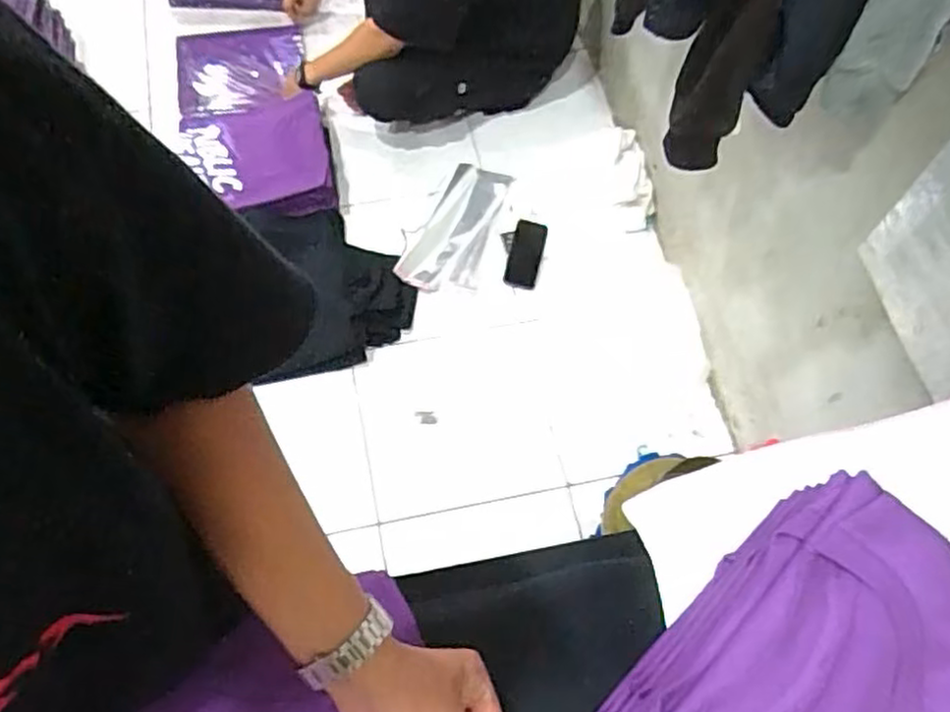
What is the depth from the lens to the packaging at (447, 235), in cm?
173.0
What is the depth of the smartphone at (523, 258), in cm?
167.0
